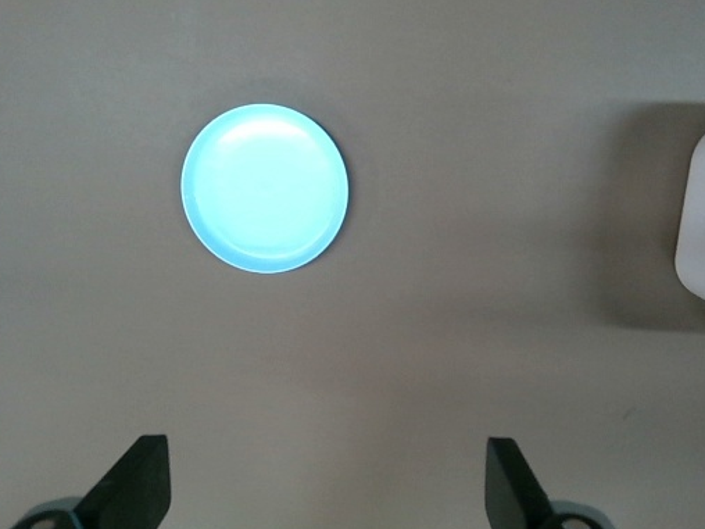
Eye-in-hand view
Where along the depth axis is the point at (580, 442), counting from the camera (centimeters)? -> Approximately 65.6 centimetres
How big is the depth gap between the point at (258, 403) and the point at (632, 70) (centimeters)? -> Approximately 9.9 centimetres
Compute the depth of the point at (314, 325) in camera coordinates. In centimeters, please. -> Approximately 63.9 centimetres
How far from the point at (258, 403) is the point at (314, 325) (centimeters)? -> Approximately 12.3 centimetres
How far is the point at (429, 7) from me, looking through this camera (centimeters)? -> Approximately 56.2 centimetres
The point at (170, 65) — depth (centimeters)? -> Approximately 58.6 centimetres
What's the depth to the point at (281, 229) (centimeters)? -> Approximately 61.2 centimetres
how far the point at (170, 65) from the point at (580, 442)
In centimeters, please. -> Approximately 65.2 centimetres
